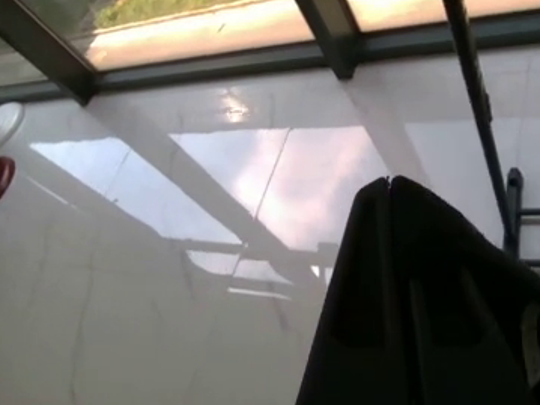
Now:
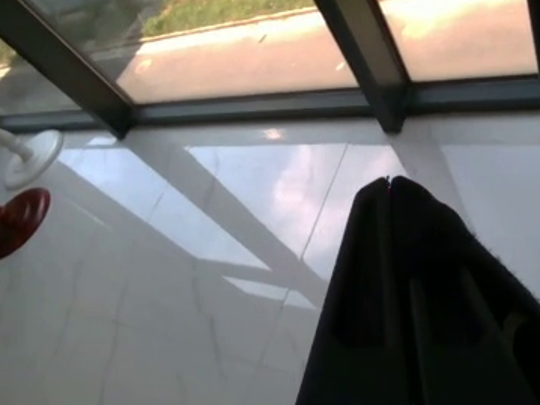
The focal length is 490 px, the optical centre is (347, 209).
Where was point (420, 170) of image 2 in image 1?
[371, 110]
